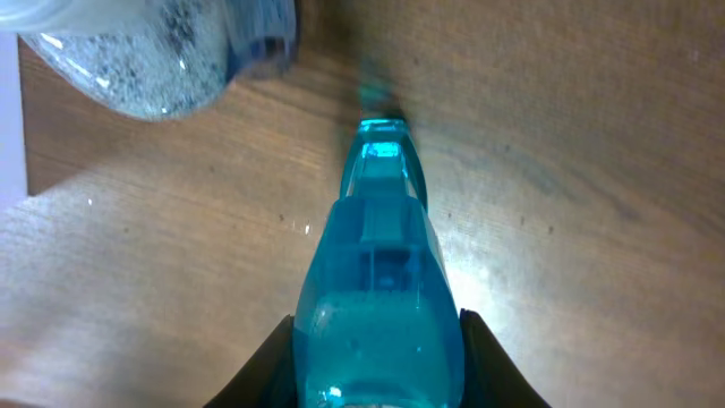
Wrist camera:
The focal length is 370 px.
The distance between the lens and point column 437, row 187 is 0.20 m.
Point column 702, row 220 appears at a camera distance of 0.20 m.
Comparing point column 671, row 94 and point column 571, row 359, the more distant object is point column 571, row 359.
